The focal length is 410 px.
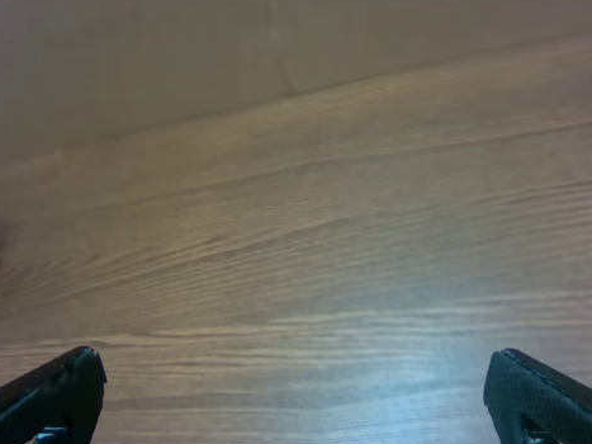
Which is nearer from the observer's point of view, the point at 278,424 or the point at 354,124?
the point at 278,424

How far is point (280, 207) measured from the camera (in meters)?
0.527

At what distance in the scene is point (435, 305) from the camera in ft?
1.319

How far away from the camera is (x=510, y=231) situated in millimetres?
425

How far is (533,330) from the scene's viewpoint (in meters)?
0.365

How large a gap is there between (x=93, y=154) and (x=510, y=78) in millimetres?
667

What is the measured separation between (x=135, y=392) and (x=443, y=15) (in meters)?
0.598

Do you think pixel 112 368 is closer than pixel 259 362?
No

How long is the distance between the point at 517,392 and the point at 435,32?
587 millimetres

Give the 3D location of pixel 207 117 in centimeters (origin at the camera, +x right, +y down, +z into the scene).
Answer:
(-14.8, -17.4, 68.3)

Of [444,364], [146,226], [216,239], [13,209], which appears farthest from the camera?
[13,209]

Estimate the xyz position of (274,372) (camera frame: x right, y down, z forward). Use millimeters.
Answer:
(-21, 148, 405)

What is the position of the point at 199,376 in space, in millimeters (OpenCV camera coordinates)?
(-99, 159, 423)

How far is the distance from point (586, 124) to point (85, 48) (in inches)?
26.12

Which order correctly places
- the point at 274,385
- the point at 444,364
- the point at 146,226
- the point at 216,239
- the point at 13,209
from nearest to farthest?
the point at 444,364, the point at 274,385, the point at 216,239, the point at 146,226, the point at 13,209

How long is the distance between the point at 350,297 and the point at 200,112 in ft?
1.374

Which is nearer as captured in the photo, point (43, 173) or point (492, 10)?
point (492, 10)

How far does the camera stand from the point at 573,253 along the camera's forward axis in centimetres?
39.5

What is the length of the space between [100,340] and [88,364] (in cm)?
44.7

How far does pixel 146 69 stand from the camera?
0.611 meters

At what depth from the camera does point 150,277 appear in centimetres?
51.7

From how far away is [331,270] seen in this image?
0.454 metres

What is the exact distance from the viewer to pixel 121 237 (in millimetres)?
572
